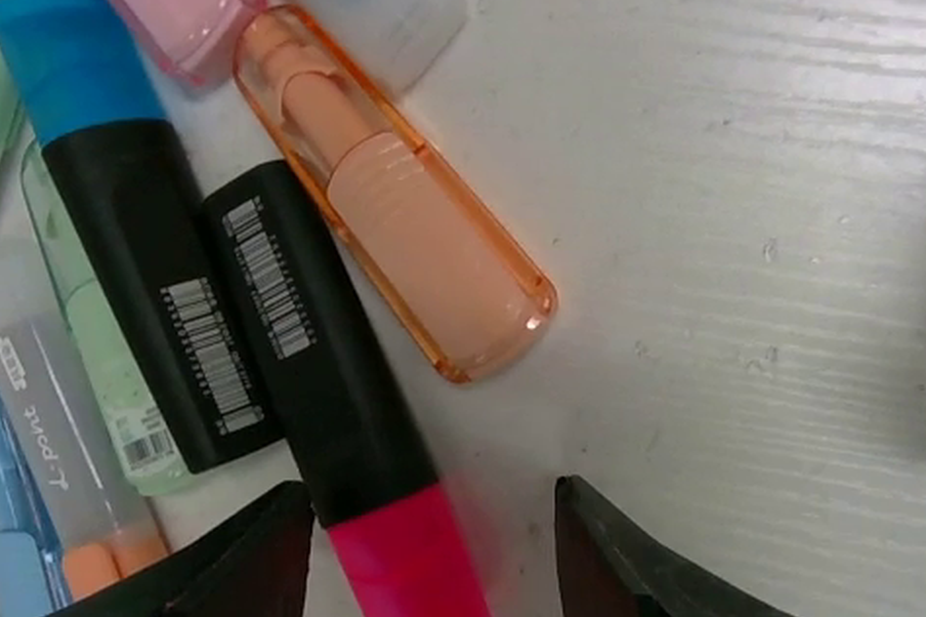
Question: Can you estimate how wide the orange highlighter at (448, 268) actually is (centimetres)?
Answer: 2.4 centimetres

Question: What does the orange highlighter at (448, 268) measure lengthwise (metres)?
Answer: 0.085 metres

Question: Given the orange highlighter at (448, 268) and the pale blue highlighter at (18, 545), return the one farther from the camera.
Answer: the pale blue highlighter

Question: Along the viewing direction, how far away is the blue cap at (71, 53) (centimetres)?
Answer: 15.7 centimetres

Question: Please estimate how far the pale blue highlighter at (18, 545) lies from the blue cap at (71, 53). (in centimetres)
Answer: 11.5 centimetres

